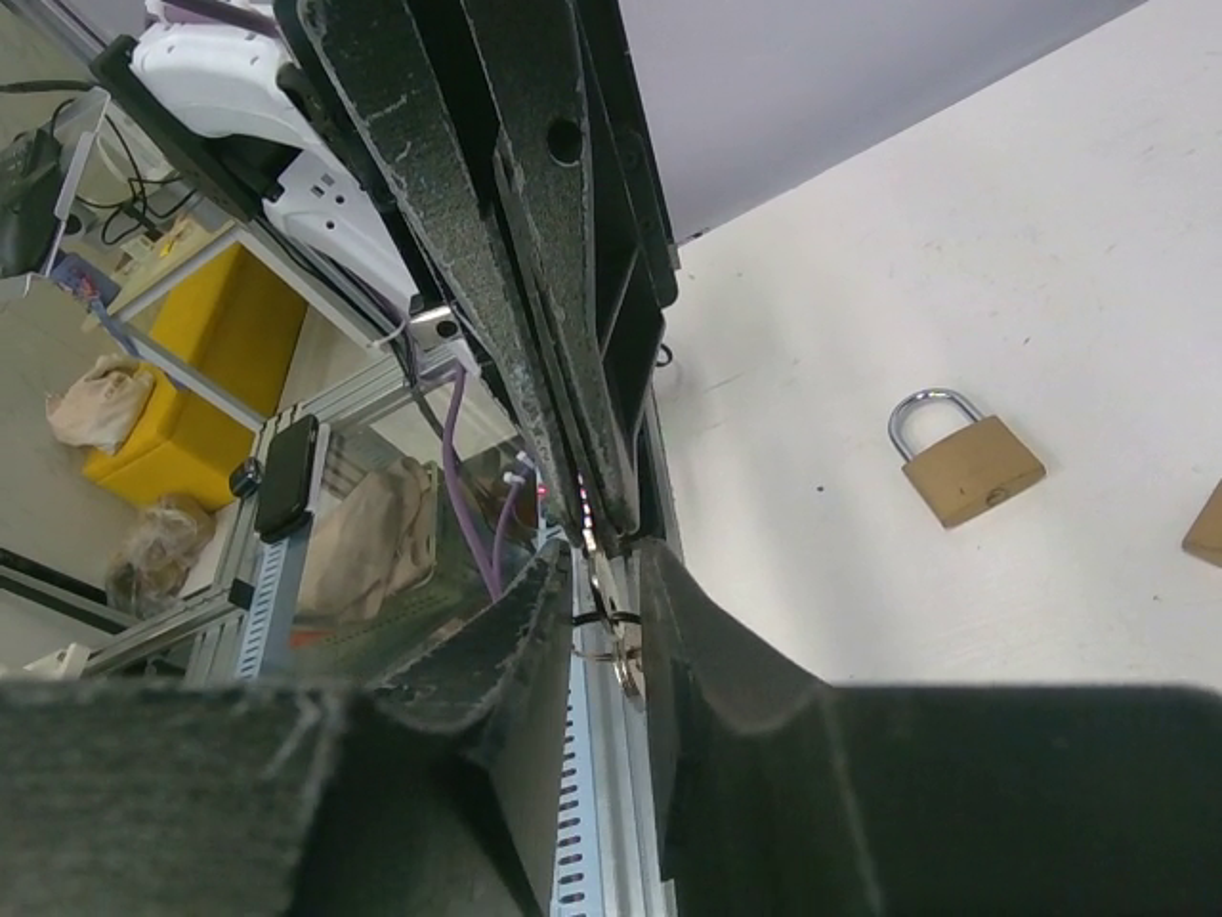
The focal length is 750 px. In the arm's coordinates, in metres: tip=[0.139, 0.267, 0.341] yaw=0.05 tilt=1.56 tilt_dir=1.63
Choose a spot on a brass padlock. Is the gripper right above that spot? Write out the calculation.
Brass padlock: at (974, 469)
Spot straight below the gripper: (613, 558)
Gap right in the picture ≈ 0.081 m
Gap up in the picture ≈ 0.202 m
Picture right, in the arm's axes = (cos(yaw), sin(yaw)) = (cos(0.05), sin(0.05)) = (0.999, 0.050)
Picture up, in the arm's axes = (-sin(yaw), cos(yaw)) = (-0.050, 0.999)
Move = gap right × picture right + gap up × picture up = 0.081 × (0.999, 0.050) + 0.202 × (-0.050, 0.999) = (0.071, 0.206) m
New position = tip + move = (0.139, 0.267) + (0.071, 0.206) = (0.210, 0.473) m
Distance to move = √(0.071² + 0.206²) = 0.218 m
Lined up (within 0.02 m)? 0.218 ≥ 0.02, so no
